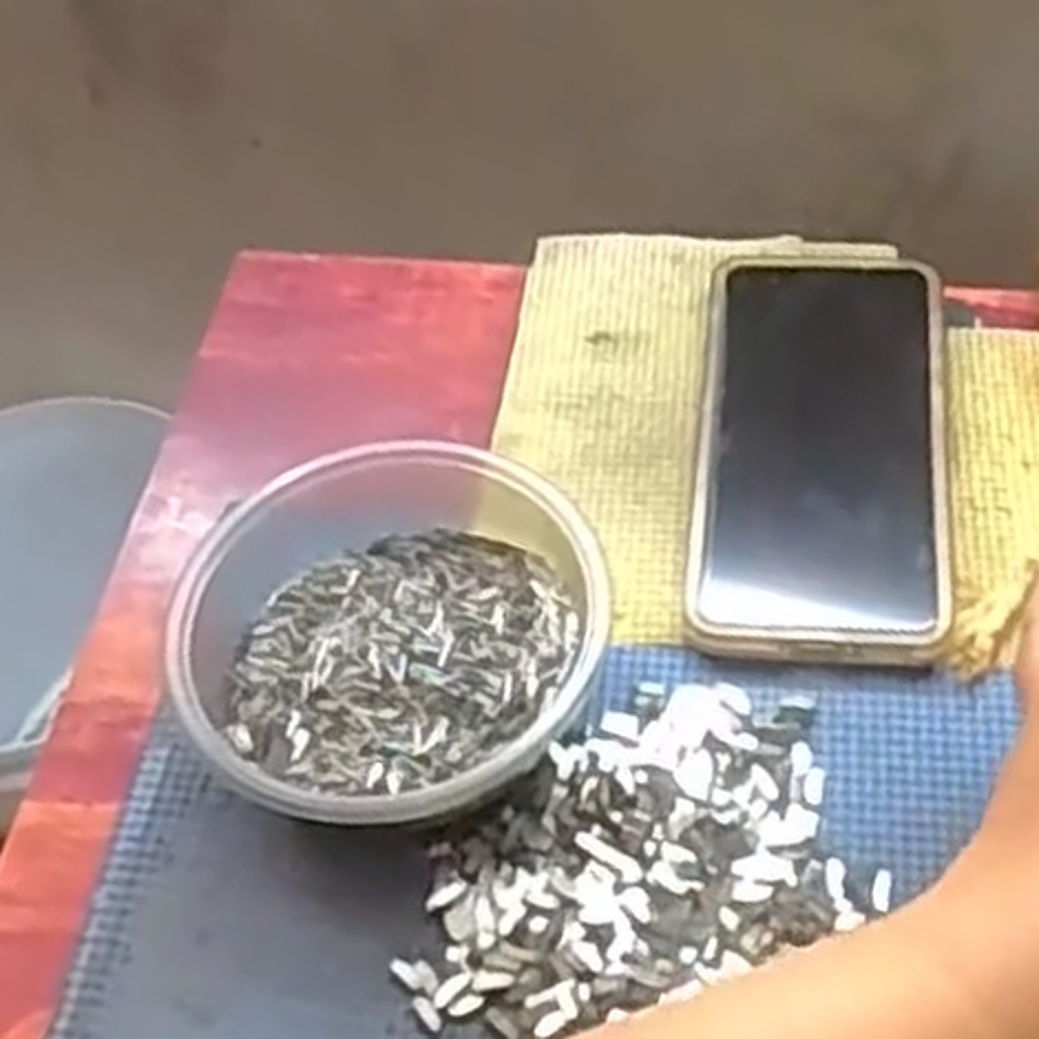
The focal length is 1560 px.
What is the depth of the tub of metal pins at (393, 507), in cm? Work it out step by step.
Opposite edges: (163, 633), (609, 633)
Actual span across the view ≈ 12.3 cm
Span in the image = 609 - 163 = 446 px
Distance from the camera = focal length · actual span / span in the image = 1560 · 12.3 / 446 = 43.0 cm
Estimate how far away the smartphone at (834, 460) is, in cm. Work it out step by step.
Opposite edges: (819, 258), (816, 663)
Actual span across the view ≈ 12.4 cm
Span in the image = √((819 - 816)² + (663 - 258)²) = 405 px
Distance from the camera = focal length · actual span / span in the image = 1560 · 12.4 / 405 = 47.8 cm
